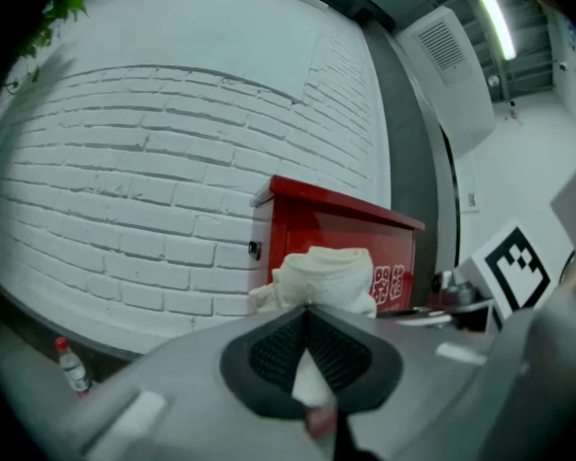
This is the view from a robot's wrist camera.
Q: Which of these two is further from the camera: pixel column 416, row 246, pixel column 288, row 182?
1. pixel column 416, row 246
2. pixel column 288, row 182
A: 1
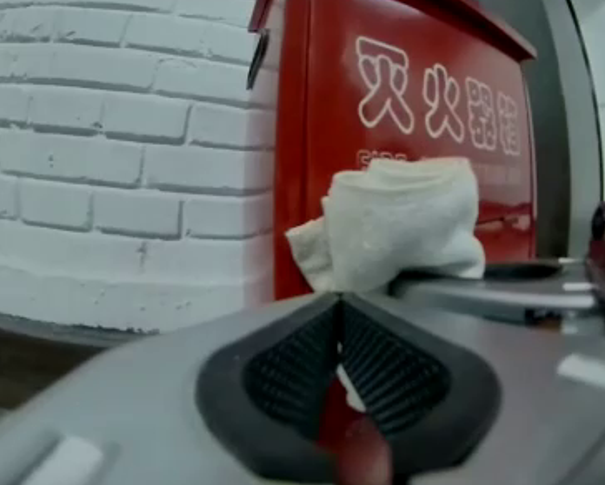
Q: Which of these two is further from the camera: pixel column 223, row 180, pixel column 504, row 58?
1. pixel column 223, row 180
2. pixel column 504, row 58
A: 1
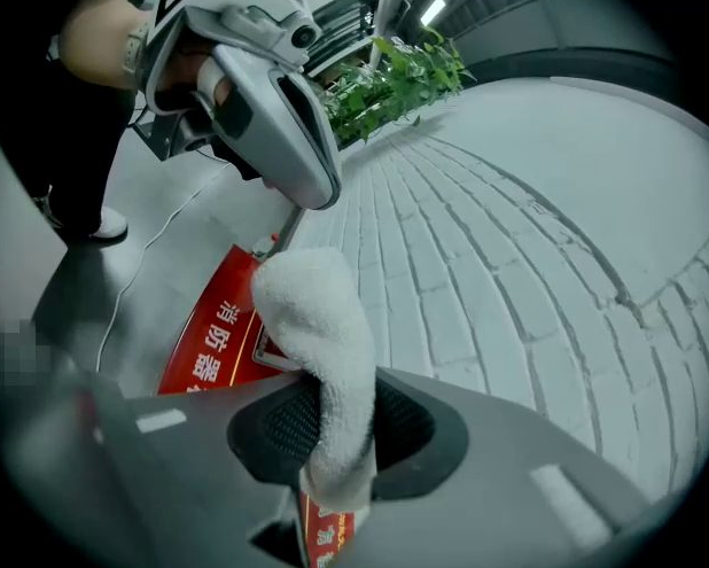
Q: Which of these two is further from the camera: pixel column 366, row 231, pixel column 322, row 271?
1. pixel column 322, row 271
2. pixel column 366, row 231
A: 2
